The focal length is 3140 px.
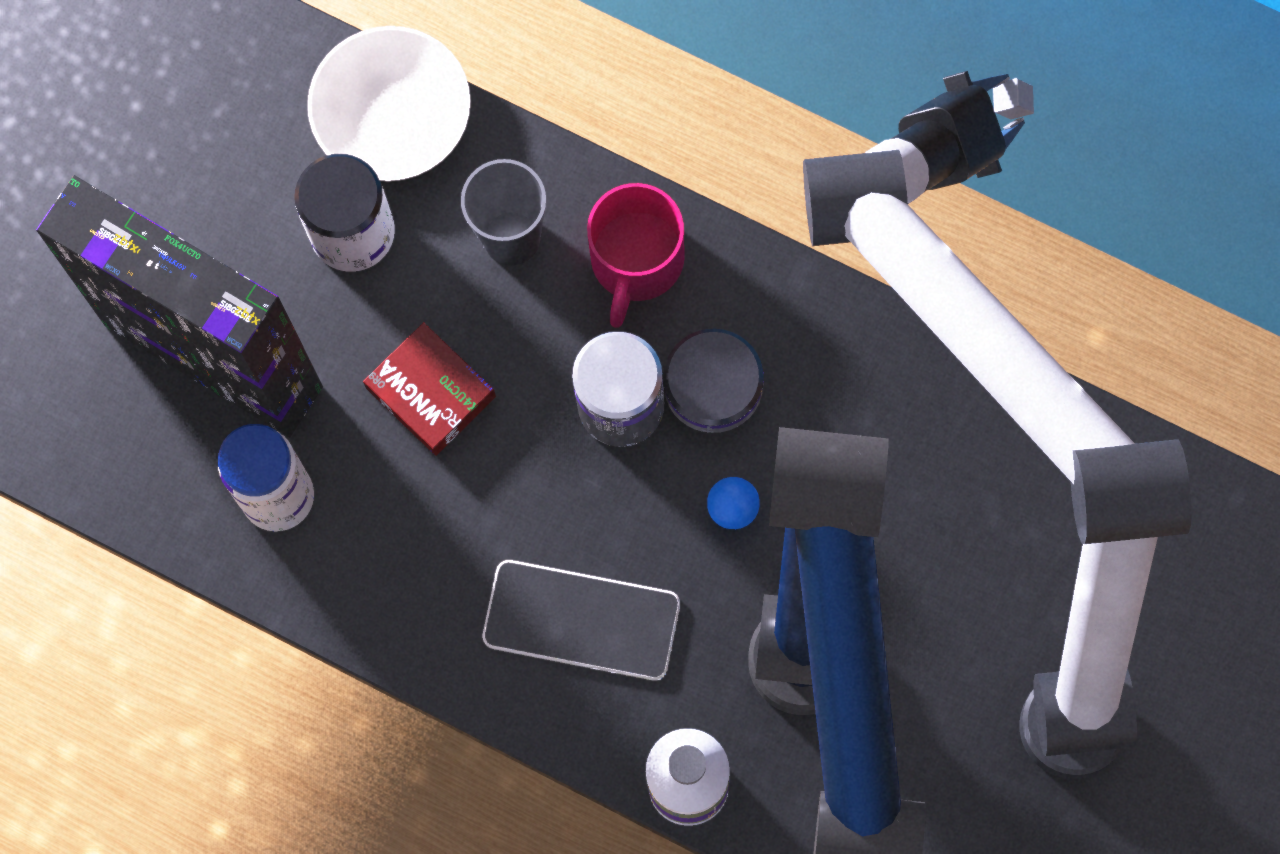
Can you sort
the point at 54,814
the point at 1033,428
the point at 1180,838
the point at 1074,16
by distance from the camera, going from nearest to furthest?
the point at 1033,428 → the point at 1180,838 → the point at 1074,16 → the point at 54,814

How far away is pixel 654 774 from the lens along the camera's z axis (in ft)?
8.238

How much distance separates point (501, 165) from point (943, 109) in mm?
401

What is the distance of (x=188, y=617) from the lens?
3281mm

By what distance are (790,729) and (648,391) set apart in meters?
0.309

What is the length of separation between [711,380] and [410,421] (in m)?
0.258

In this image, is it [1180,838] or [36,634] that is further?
[36,634]

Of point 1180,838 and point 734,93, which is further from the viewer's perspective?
point 734,93

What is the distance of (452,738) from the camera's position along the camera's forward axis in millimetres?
3245

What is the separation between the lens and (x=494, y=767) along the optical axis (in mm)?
3237

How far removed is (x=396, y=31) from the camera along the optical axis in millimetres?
2741

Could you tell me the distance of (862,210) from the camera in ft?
7.652

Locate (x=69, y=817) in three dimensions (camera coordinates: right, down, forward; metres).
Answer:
(-0.588, 0.403, 3.236)

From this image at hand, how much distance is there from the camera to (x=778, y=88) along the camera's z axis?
3.376 m

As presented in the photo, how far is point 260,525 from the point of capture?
2653 mm

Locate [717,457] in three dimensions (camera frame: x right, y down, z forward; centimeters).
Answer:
(6.6, 2.6, 267.8)

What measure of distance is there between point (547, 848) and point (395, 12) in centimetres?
92.8
